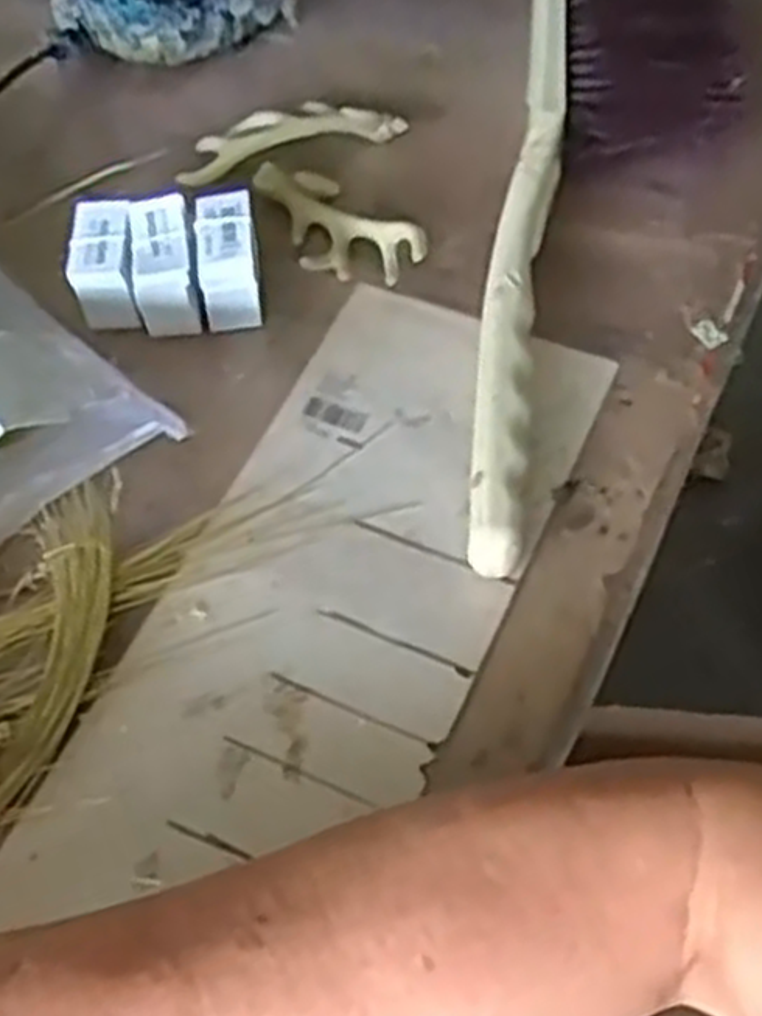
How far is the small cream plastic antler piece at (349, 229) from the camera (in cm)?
49.8
